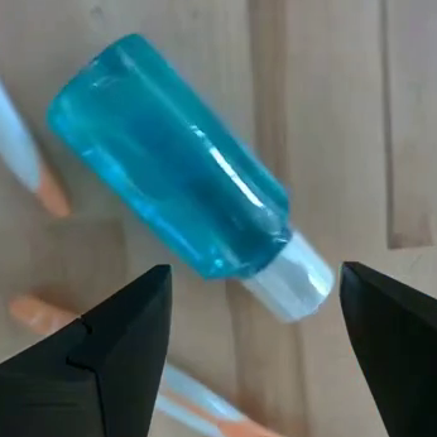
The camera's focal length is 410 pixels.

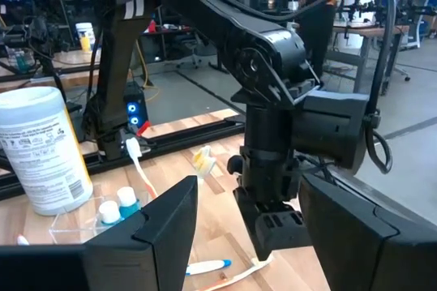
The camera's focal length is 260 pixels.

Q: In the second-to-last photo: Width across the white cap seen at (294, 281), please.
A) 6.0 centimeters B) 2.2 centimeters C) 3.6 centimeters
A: B
